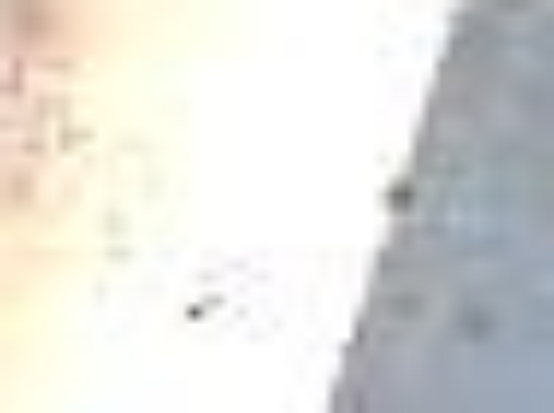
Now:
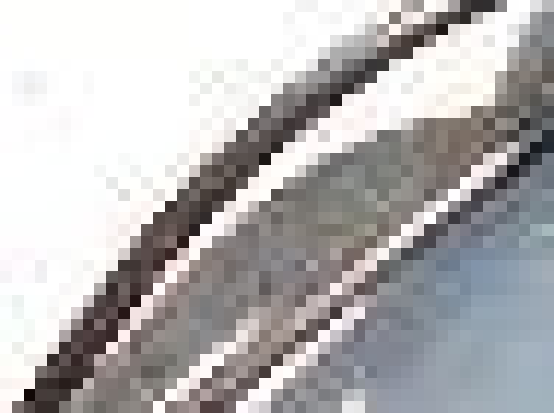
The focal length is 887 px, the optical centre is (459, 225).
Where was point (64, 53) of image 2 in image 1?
out of view
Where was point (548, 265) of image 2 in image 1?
out of view
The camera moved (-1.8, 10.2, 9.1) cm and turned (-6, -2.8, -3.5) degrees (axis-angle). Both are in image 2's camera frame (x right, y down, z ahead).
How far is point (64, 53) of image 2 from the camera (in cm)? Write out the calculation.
In image 1: out of view, so can't triangulate
Estimated depth ~ 9.0 cm
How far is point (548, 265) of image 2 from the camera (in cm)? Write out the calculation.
In image 1: out of view, so can't triangulate
Estimated depth ~ 15.8 cm
